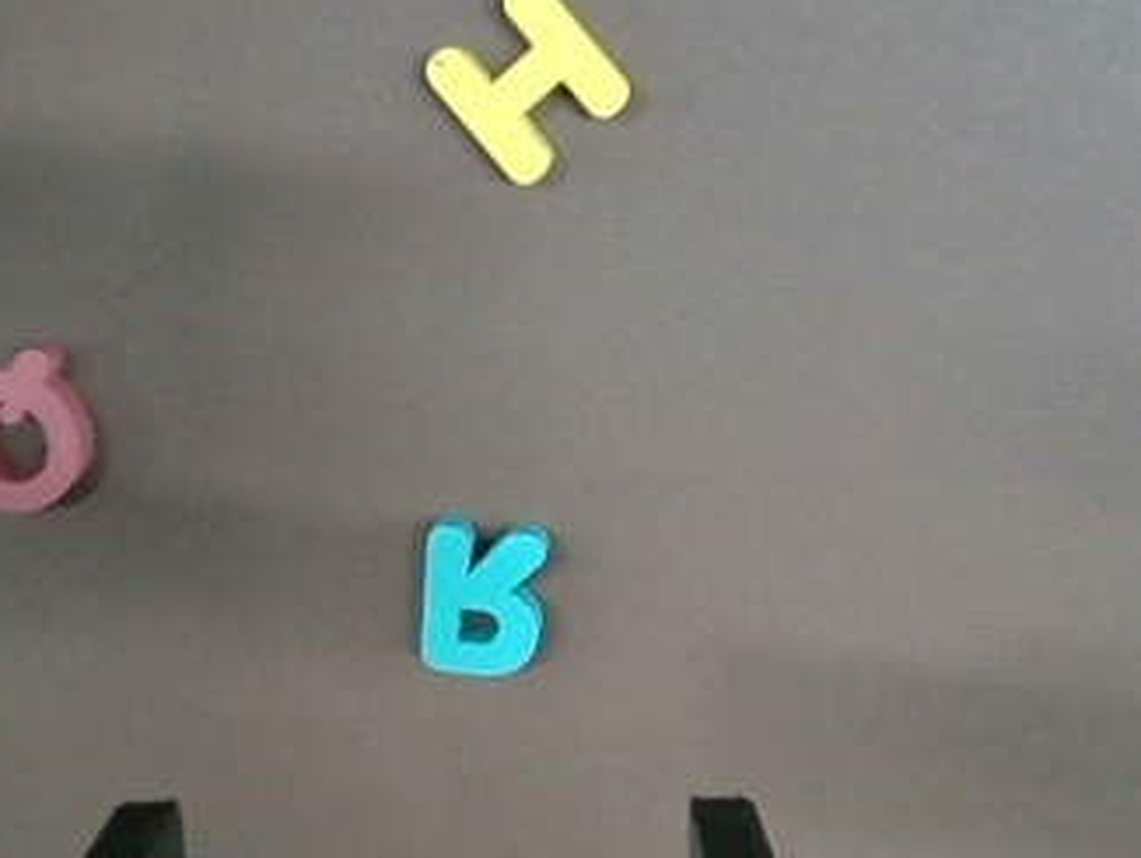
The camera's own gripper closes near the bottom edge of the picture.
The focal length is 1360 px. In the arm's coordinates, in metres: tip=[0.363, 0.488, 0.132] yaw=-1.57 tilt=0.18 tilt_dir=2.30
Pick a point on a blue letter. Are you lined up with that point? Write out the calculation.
Blue letter: pixel (467, 590)
Spot straight below the gripper: (552, 493)
Gap right in the picture ≈ -0.017 m
Gap up in the picture ≈ -0.020 m
Picture right, in the arm's axes = (cos(yaw), sin(yaw)) = (cos(-1.57), sin(-1.57)) = (0.001, -1.000)
Picture up, in the arm's axes = (-sin(yaw), cos(yaw)) = (1.000, 0.001)
Move = gap right × picture right + gap up × picture up = -0.017 × (0.001, -1.000) + (-0.020) × (1.000, 0.001) = (-0.020, 0.017) m
New position = tip + move = (0.363, 0.488) + (-0.020, 0.017) = (0.343, 0.505) m
Distance to move = √((-0.020)² + 0.017²) = 0.026 m
Lined up (within 0.02 m)? 0.026 ≥ 0.02, so no
